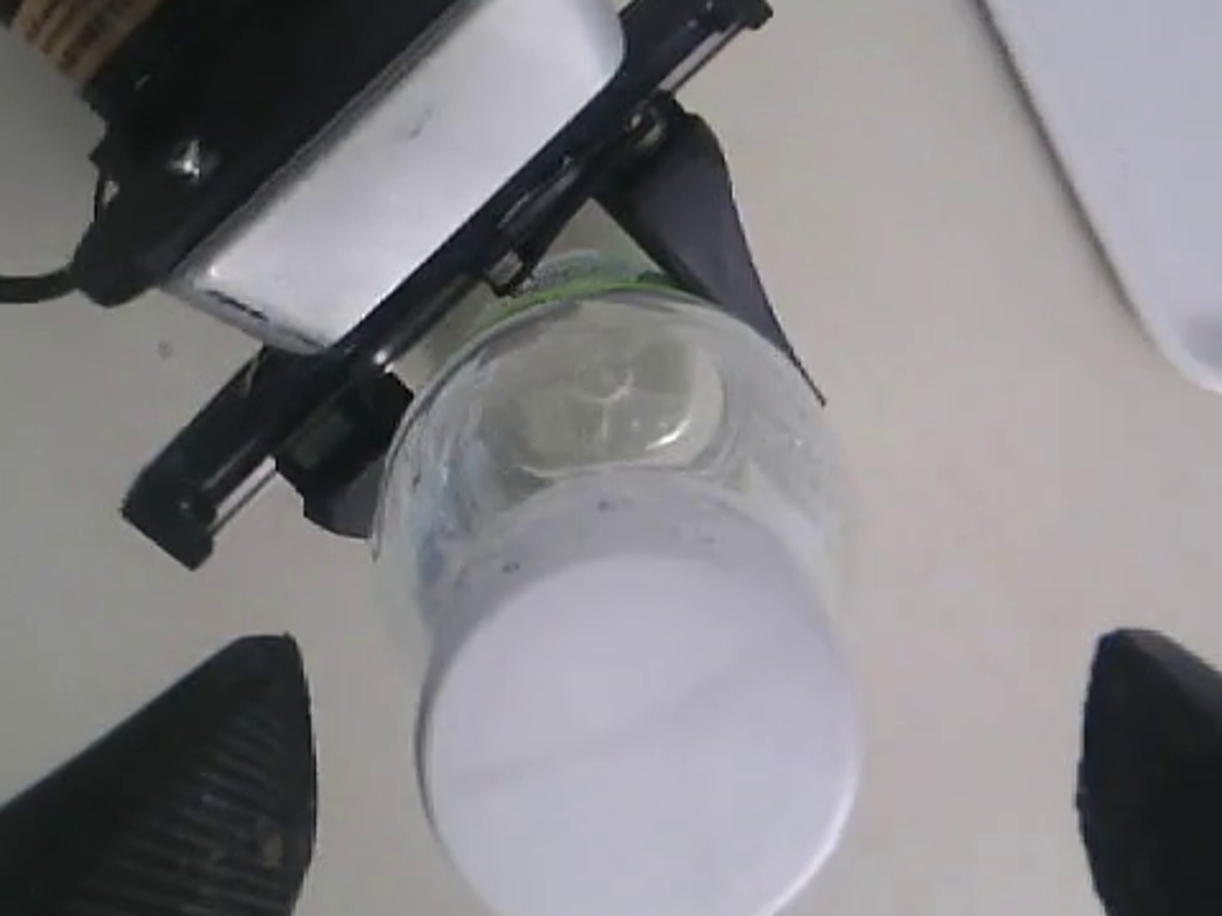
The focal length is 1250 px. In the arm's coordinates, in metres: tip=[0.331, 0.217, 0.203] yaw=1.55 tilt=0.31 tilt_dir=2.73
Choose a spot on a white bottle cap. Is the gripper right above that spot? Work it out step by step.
White bottle cap: pixel (644, 731)
Spot straight below the gripper: (704, 728)
Gap right in the picture ≈ -0.006 m
Gap up in the picture ≈ 0.000 m
Picture right, in the arm's axes = (cos(yaw), sin(yaw)) = (cos(1.55), sin(1.55)) = (0.021, 1.000)
Picture up, in the arm's axes = (-sin(yaw), cos(yaw)) = (-1.000, 0.021)
Move = gap right × picture right + gap up × picture up = -0.006 × (0.021, 1.000) + 0.000 × (-1.000, 0.021) = (0.000, -0.006) m
Target = tip + move = (0.331, 0.217) + (0.000, -0.006) = (0.331, 0.211) m
Distance to move = √(0.000² + (-0.006)²) = 0.006 m
Lined up (within 0.02 m)? 0.006 < 0.02, so yes
